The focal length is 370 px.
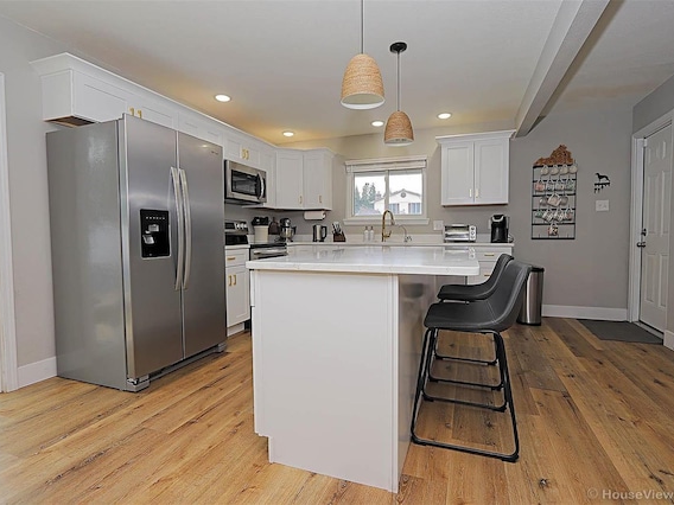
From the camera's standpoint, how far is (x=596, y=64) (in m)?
3.12

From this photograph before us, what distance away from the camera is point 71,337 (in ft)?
8.90

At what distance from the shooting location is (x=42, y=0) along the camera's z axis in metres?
2.36

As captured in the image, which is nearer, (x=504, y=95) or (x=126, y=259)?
(x=126, y=259)

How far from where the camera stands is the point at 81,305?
265cm

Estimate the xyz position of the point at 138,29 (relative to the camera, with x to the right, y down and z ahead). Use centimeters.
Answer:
(-139, -157, 265)

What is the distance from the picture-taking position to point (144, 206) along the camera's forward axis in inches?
99.3

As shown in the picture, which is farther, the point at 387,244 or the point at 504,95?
the point at 387,244

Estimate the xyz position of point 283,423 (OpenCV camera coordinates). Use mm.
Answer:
(-243, 780, 1692)

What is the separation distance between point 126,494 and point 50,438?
2.52 feet

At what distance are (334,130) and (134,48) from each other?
8.83 feet

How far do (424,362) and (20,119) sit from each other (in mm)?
3081

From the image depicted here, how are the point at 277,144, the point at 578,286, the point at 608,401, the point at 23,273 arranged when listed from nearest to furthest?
the point at 608,401
the point at 23,273
the point at 578,286
the point at 277,144

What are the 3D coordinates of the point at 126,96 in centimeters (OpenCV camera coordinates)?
(-161, -120, 290)

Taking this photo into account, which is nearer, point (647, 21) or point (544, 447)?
point (544, 447)

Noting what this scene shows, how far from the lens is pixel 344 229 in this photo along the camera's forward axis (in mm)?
5445

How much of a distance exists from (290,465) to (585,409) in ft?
5.66

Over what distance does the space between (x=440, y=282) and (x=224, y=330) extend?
2267 millimetres

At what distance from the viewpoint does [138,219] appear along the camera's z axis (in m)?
2.49

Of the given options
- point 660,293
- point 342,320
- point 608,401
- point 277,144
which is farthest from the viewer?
point 277,144

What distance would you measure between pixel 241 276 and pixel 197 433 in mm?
2058

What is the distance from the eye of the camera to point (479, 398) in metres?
2.31

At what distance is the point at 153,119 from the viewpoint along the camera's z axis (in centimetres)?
317
